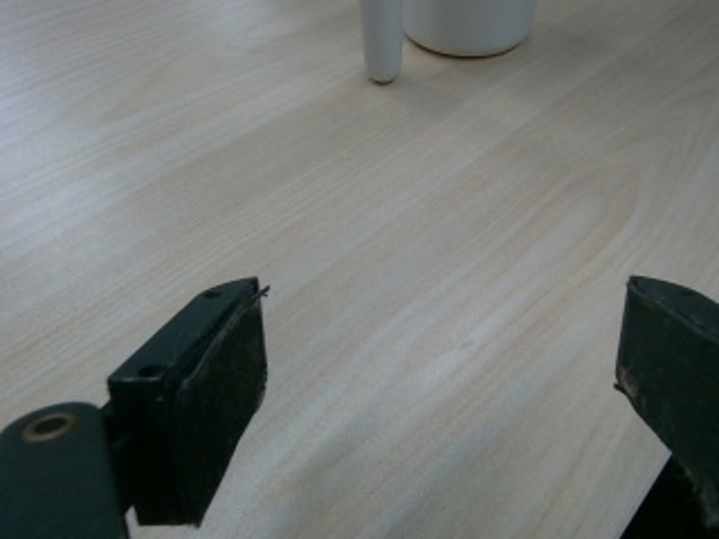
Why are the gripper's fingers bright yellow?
They're black, not yellow.
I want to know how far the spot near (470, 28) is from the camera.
0.224 m.
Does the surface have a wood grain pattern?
Yes, the surface has a wood grain pattern.
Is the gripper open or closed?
The gripper is open.
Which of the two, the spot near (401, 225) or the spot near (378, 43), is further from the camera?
The spot near (378, 43).
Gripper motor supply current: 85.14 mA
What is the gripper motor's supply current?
The gripper motor's supply current is 85.14 mA.
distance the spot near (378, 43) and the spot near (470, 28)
0.048 m.
